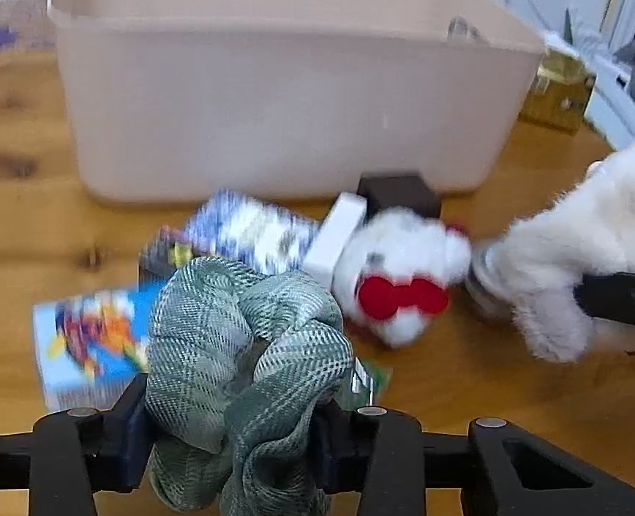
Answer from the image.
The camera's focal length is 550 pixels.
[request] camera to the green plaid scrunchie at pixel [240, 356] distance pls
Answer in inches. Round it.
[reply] Looks like 5 inches.
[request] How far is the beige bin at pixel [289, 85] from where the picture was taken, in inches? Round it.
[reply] Estimated at 10 inches.
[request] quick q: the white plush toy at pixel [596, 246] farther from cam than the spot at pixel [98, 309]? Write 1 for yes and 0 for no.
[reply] 0
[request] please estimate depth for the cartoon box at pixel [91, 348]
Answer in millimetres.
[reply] Depth: 207 millimetres.
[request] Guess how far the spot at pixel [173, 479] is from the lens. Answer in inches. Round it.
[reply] I'd say 5 inches.
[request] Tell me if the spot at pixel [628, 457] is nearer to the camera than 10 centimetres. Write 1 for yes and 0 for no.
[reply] 0
